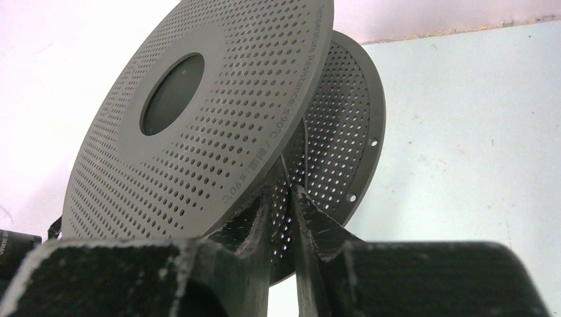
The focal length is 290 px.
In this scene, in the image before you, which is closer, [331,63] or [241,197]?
[241,197]

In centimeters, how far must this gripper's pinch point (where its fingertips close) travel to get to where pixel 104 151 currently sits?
11.4

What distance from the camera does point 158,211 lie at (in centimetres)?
11.8

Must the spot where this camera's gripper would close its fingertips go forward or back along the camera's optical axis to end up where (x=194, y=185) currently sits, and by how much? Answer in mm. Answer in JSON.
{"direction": "back", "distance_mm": 39}

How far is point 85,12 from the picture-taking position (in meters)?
0.575

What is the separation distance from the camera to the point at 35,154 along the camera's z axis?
0.535m

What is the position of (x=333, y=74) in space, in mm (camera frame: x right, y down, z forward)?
(31, -52, 175)

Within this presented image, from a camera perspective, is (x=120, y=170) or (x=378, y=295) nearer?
(x=378, y=295)

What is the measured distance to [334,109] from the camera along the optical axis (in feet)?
0.543

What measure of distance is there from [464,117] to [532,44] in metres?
0.160

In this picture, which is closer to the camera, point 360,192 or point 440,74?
point 360,192

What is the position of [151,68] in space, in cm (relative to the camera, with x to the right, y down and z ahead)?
(-8.6, -6.0, 18.4)

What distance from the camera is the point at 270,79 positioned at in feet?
0.356

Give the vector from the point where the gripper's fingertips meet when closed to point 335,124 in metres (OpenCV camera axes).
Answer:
(0.030, -0.037, 0.012)

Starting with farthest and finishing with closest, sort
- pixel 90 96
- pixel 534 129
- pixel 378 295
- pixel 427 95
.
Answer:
pixel 90 96 → pixel 427 95 → pixel 534 129 → pixel 378 295

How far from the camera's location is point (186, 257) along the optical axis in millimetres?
34

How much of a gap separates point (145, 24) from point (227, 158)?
72.6 centimetres

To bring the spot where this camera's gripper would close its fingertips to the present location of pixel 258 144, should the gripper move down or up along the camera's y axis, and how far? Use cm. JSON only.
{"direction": "up", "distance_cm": 2.2}

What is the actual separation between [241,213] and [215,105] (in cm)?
5.0

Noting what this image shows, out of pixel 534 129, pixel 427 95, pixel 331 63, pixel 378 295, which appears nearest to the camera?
pixel 378 295

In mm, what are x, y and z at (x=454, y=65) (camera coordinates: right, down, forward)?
(294, -161, 482)

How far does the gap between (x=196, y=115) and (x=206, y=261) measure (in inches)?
4.03

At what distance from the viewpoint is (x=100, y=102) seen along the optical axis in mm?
615

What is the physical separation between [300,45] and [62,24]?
0.657 meters

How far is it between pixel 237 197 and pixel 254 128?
0.084 feet

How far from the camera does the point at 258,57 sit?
0.393 ft

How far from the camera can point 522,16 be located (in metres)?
0.471
